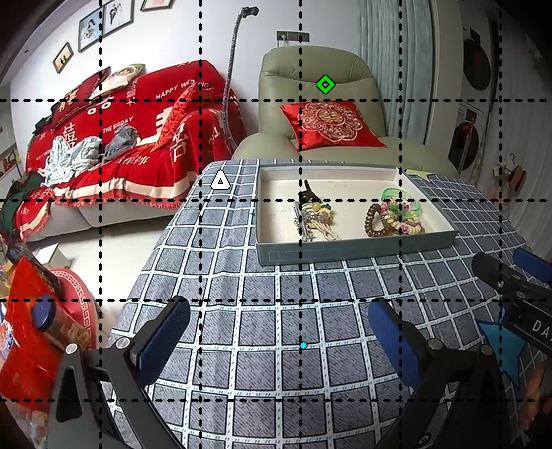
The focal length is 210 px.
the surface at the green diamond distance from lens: 104.6 centimetres.
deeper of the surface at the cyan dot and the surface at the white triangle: The surface at the white triangle.
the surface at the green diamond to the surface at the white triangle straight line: 105.2 centimetres.
